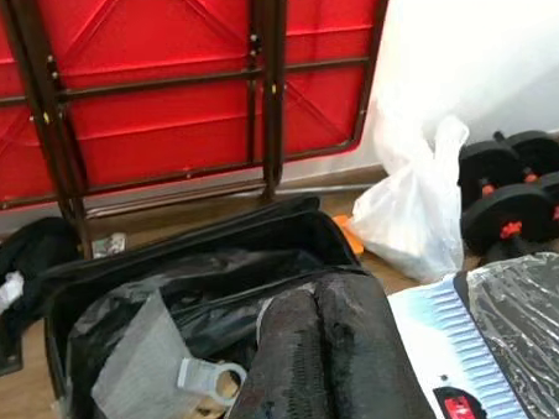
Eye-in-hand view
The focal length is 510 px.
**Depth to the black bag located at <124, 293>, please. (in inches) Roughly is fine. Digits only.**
28

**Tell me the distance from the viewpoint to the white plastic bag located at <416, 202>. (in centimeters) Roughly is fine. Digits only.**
107

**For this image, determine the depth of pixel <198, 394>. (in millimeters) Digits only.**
749

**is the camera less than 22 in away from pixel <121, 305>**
No

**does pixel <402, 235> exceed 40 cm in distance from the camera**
Yes

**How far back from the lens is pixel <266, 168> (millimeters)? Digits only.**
1000

